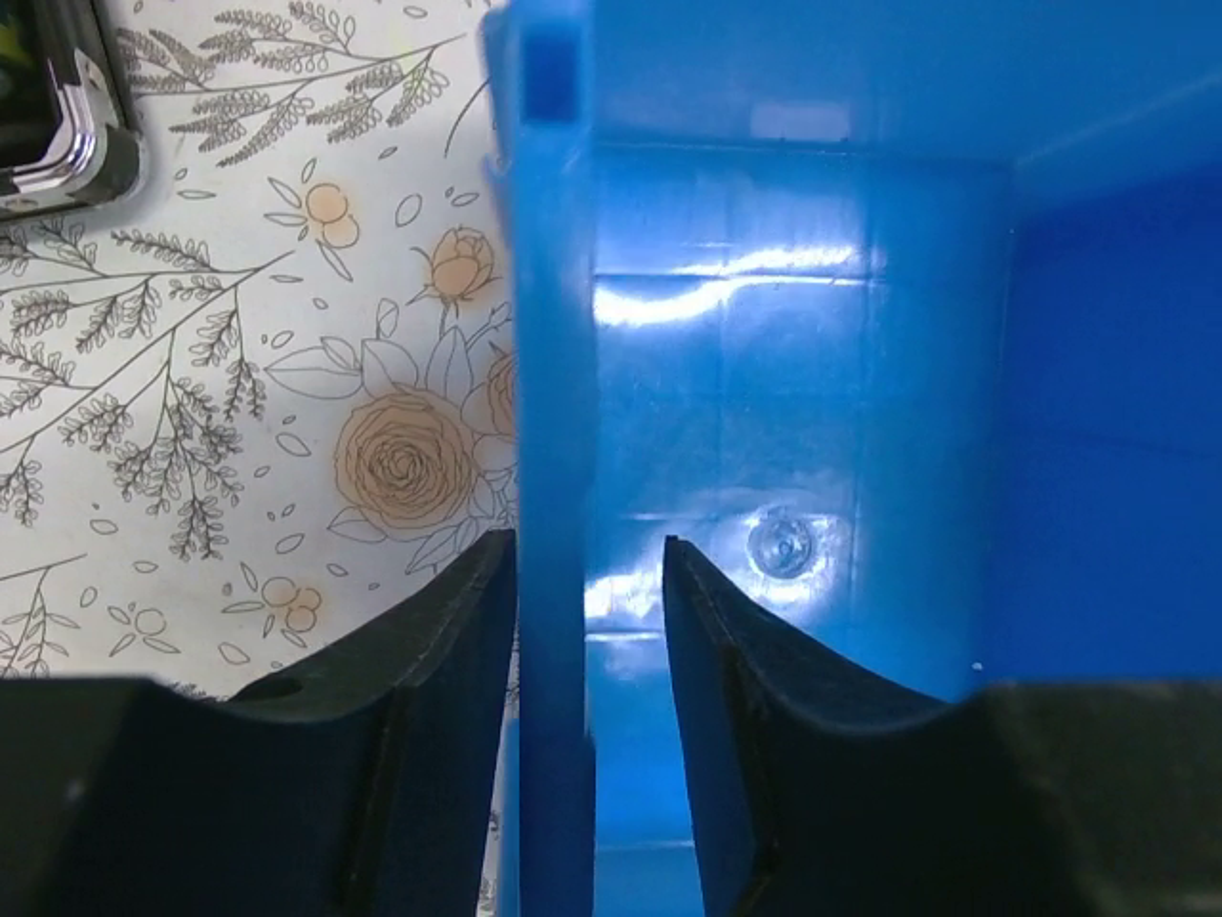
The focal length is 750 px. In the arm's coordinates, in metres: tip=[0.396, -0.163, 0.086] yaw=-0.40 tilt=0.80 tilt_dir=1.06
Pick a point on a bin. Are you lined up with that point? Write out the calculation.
Bin: pixel (867, 266)
Going straight down, the gripper lands at: (567, 510)
Gap right in the image ≈ 0.082 m
Gap up in the image ≈ 0.068 m
Image right, in the arm's axes = (cos(yaw), sin(yaw)) = (cos(-0.40), sin(-0.40)) = (0.921, -0.389)
Image up, in the arm's axes = (-sin(yaw), cos(yaw)) = (0.389, 0.921)
Move = gap right × image right + gap up × image up = 0.082 × (0.921, -0.389) + 0.068 × (0.389, 0.921) = (0.102, 0.031) m
New position = tip + move = (0.396, -0.163) + (0.102, 0.031) = (0.498, -0.132) m
Length of the move = √(0.102² + 0.031²) = 0.107 m
Lined up (within 0.02 m)? 0.107 ≥ 0.02, so no
